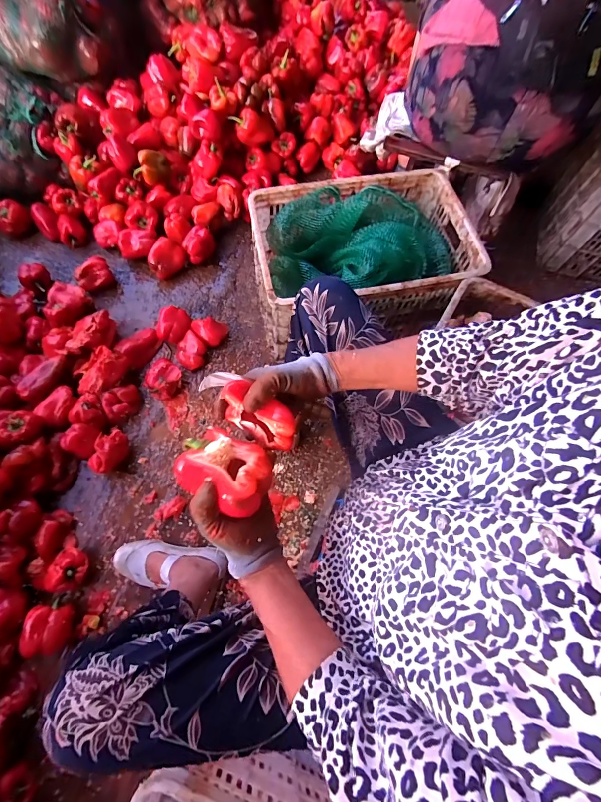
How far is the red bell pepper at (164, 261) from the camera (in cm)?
110.3
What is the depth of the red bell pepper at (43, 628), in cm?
70.9
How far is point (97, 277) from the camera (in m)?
1.052
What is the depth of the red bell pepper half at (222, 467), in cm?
41.2
